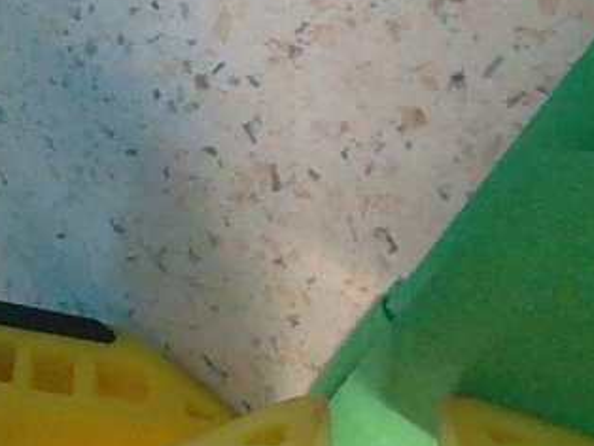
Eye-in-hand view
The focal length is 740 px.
Query: The spot at <260, 171> — depth? (in mm) Roughly is fine. Use a full sentence.
Result: The estimated depth of the spot at <260, 171> from the camera is 123 millimeters.
Query: Could you estimate how far the spot at <460, 314> is from the camera? (in mm) Roughly is fine. Use a full sentence.
Result: The spot at <460, 314> is at a depth of 85 millimeters.
Query: In this image, which is closer: the spot at <31, 29> or the spot at <165, 50>? Use a full sentence.
Result: Looking at the spot at <31, 29> and the spot at <165, 50>, what sits nearer the lens is the spot at <165, 50>.
Query: How long would a straight line from the spot at <460, 314> to the spot at <260, 171> be? (in mm) Roughly is fine. Use a full sentence.
Result: The distance from the spot at <460, 314> to the spot at <260, 171> is 49 millimeters.
